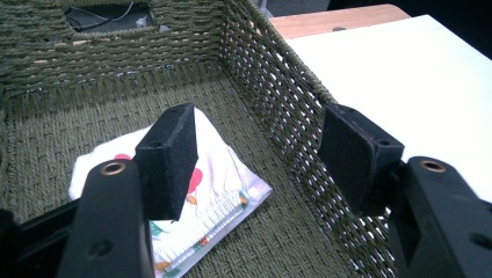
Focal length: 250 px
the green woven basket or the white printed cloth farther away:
The green woven basket.
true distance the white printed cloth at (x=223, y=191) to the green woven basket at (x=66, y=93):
22.3 cm.
